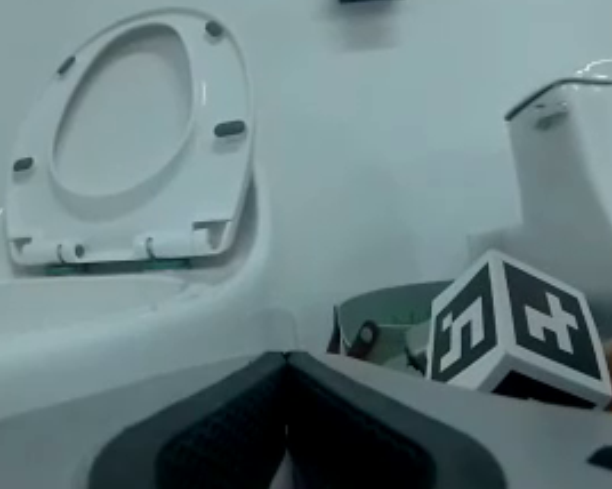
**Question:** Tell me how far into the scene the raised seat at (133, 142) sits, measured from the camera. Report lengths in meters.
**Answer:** 0.426 m

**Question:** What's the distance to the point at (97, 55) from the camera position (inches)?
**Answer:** 17.6 in

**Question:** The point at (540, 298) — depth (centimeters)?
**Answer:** 15.1 cm

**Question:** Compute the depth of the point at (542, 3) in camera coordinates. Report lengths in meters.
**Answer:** 0.710 m

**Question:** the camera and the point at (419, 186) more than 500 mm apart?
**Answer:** yes

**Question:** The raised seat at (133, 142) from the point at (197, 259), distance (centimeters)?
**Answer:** 20.4 cm

